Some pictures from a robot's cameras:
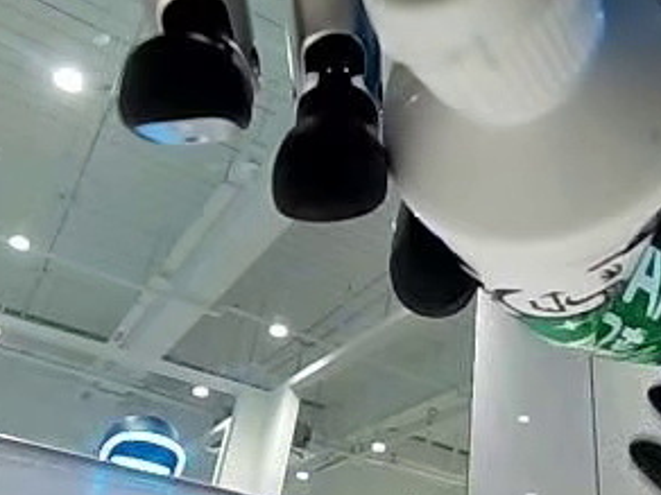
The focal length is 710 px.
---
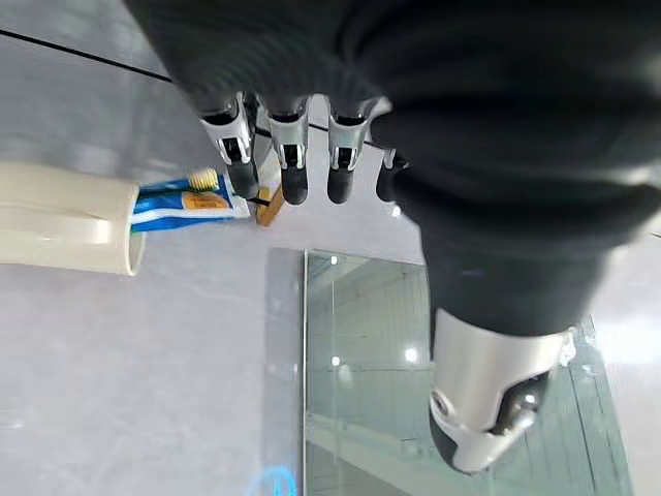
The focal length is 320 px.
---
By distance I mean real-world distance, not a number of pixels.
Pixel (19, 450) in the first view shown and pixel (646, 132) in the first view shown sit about 388 millimetres from each other.
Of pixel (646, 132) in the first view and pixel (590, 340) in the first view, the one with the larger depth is pixel (590, 340) in the first view.
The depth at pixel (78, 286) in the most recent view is 300 millimetres.
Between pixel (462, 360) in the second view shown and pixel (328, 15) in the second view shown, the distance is 73 millimetres.
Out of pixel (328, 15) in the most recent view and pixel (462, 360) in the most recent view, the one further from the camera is pixel (462, 360) in the most recent view.
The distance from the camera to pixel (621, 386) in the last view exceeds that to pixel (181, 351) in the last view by 226 millimetres.
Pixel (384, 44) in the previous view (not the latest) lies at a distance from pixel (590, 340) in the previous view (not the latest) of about 72 millimetres.
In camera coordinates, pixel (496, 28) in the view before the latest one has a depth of 74 millimetres.
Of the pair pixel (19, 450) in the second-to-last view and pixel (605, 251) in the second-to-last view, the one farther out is pixel (19, 450) in the second-to-last view.
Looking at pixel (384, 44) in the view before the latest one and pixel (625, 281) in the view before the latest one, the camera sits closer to pixel (384, 44) in the view before the latest one.
